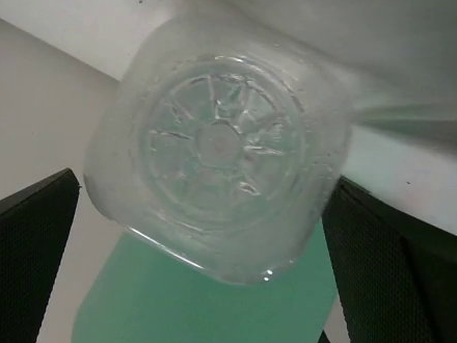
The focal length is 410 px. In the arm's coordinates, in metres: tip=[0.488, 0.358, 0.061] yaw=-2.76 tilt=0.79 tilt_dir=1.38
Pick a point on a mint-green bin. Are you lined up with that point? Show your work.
Mint-green bin: pixel (154, 316)
Spot straight below the gripper: (255, 70)
Offset right in the picture ≈ 0.023 m (as if seen from straight overhead; perspective puts the point's pixel left of the landing spot)
Offset up in the picture ≈ -0.171 m
Picture right, in the arm's axes = (cos(yaw), sin(yaw)) = (cos(-2.76), sin(-2.76)) = (-0.928, -0.372)
Picture up, in the arm's axes = (-sin(yaw), cos(yaw)) = (0.372, -0.928)
Move = offset right * picture right + offset up * picture up = 0.023 * (-0.928, -0.372) + (-0.171) * (0.372, -0.928) = (-0.085, 0.150) m
Target = tip + move = (0.488, 0.358) + (-0.085, 0.150) = (0.403, 0.508) m
Length of the move = sqrt((-0.085)^2 + 0.150^2) = 0.172 m
Lined up (within 0.02 m)? 0.172 >= 0.02, so no
